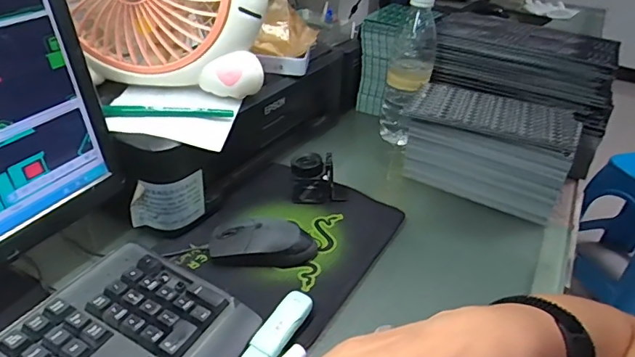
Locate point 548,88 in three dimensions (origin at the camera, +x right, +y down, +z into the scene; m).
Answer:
(0.304, -0.119, 0.628)

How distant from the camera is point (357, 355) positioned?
22.1 cm

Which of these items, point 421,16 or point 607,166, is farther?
point 607,166

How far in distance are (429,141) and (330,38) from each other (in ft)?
0.899

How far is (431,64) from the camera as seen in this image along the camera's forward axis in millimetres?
694

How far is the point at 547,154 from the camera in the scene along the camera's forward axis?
536 mm

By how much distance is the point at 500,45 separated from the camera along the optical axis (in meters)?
0.641

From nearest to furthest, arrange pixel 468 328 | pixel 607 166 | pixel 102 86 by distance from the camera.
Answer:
pixel 468 328, pixel 102 86, pixel 607 166

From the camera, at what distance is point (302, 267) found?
0.506 m

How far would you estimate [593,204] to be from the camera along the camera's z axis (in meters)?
1.417

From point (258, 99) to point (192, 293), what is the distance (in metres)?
0.252

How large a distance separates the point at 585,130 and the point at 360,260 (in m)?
0.358

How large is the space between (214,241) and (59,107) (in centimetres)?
19.6

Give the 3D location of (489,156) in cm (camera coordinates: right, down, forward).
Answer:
(20.7, -2.7, 57.4)

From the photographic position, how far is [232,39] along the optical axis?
0.518 metres

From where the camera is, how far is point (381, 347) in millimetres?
224

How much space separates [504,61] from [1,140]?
58.9 cm

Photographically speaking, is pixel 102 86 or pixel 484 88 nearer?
pixel 102 86

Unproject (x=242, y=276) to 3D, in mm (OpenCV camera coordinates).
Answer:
(-77, 100, 487)

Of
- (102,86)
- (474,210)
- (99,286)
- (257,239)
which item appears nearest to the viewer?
(99,286)

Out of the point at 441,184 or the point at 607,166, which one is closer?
the point at 441,184

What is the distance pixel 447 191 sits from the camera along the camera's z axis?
2.070ft

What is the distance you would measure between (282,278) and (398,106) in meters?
0.333
